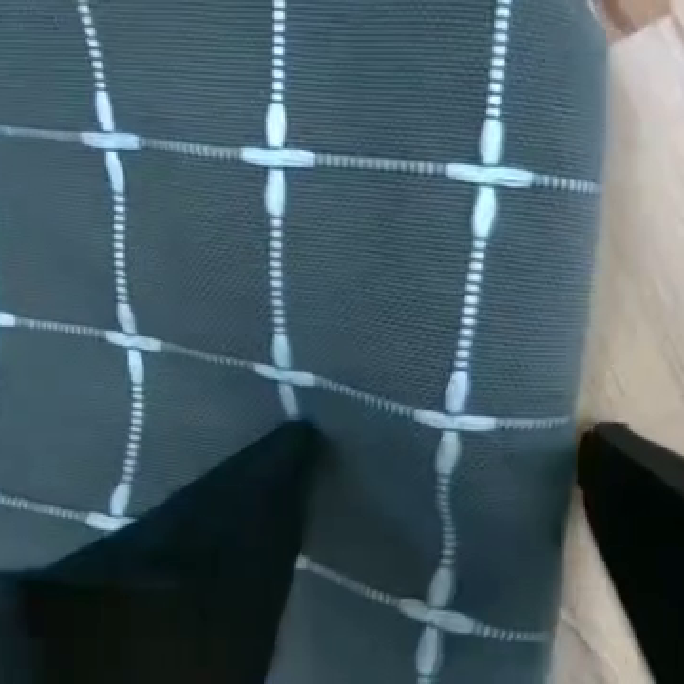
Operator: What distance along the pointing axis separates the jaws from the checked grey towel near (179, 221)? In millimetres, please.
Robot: 8 mm.
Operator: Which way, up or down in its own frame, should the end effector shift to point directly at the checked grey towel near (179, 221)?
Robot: Up.
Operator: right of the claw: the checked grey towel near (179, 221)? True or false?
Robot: False.
